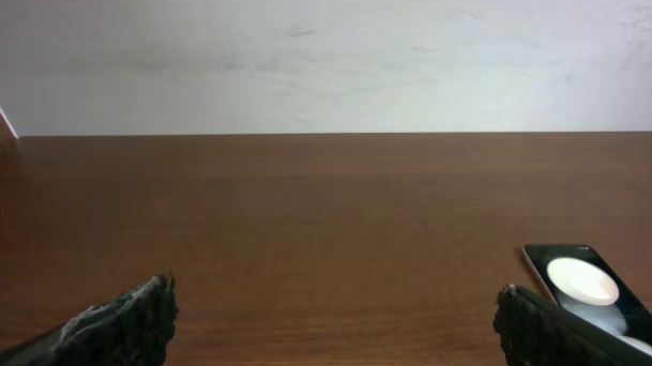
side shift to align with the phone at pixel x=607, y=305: Right: 8.9 in.
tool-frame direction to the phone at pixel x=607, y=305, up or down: Down.
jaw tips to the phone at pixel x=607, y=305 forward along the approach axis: 5.8 in.
